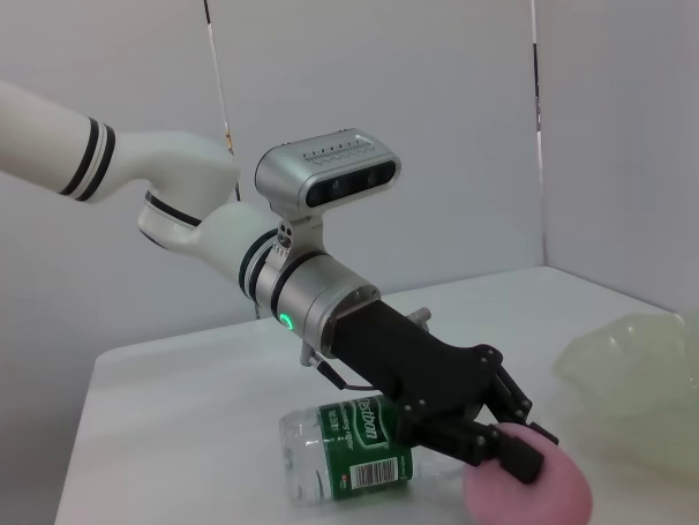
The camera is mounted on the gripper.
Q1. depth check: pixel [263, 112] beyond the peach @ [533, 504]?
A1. yes

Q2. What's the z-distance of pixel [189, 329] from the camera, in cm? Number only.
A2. 85.7

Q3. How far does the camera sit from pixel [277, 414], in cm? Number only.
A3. 59.9

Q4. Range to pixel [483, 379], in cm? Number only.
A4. 39.1

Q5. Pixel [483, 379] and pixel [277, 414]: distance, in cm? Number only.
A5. 25.7

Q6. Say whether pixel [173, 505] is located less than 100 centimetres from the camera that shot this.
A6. yes

